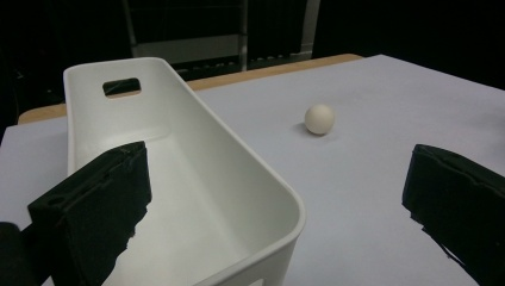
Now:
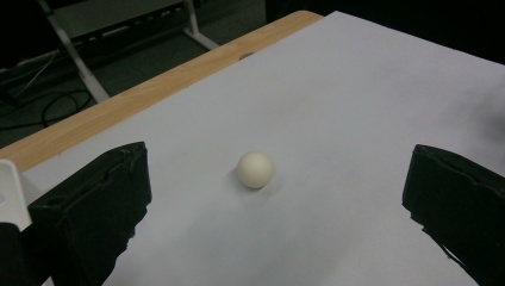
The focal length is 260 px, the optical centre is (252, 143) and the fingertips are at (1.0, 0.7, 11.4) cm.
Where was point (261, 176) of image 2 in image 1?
[324, 124]
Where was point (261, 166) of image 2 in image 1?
[326, 115]
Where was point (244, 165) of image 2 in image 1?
[313, 110]
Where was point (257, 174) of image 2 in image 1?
[322, 121]
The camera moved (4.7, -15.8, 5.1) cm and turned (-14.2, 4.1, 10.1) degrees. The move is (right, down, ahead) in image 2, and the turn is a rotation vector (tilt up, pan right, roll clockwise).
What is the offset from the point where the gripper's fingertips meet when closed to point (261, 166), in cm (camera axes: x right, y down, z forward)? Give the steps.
Same point in image 1: (326, 115)
Lens distortion: small
With the camera's turn undone = (326, 115) rotated by (14.2, -4.1, -10.1) degrees = (298, 36)
Shift in y = 36 - 166 = -130 px
Pixels from centre = 36 - 143 = -107 px
Depth = (focal length * move down - pixels from centre * move ahead) / shift = (260 * (-15.8) - (-107) * 5.1) / (-130) = (-4108 - (-545.7)) / (-130) = -3562.3 / (-130) = 27.4 cm
Right of the camera = (x - centre x) * depth / focal length = (261 - 252) * 27.4 / 260 = 0.9 cm
Down from the camera = (y - centre y) * depth / focal length = (166 - 143) * 27.4 / 260 = 2.4 cm
Offset = (right, down, depth) - fingertips = (0.9, 2.4, 27.4) - (1.0, 0.7, 11.4) = (-0.1, 1.7, 16.0) cm
Would closing now pinch that exact spot? no
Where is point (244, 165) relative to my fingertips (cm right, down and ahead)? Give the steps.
Same point in image 1: (313, 110)
Lens distortion: small
With the camera's turn undone = (313, 110) rotated by (14.2, -4.1, -10.1) degrees = (284, 33)
Shift in y = 33 - 165 = -132 px
Pixels from centre = 33 - 143 = -110 px
Depth = (focal length * move down - pixels from centre * move ahead) / shift = (260 * (-15.8) - (-110) * 5.1) / (-132) = (-4108 - (-561)) / (-132) = -3547 / (-132) = 26.9 cm
Right of the camera = (x - centre x) * depth / focal length = (244 - 252) * 26.9 / 260 = -0.8 cm
Down from the camera = (y - centre y) * depth / focal length = (165 - 143) * 26.9 / 260 = 2.3 cm
Offset = (right, down, depth) - fingertips = (-0.8, 2.3, 26.9) - (1.0, 0.7, 11.4) = (-1.8, 1.6, 15.5) cm
Would closing now pinch that exact spot? no
